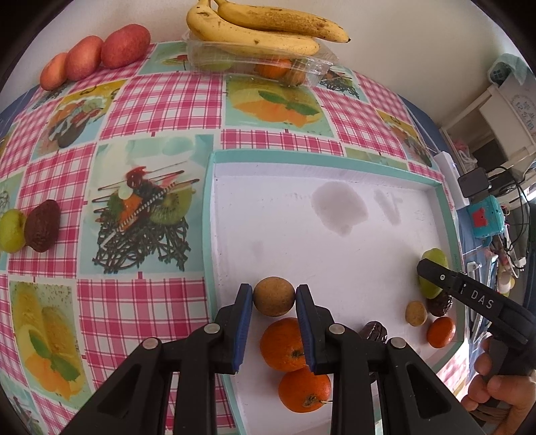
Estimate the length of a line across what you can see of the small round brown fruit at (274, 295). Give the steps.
True size ≈ 2.6 cm
Edge pixels: (274, 276), (274, 317)
Size in pixels = 317 - 276 = 41 px
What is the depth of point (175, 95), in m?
0.16
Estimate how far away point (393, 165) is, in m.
0.22
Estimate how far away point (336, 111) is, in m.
0.22
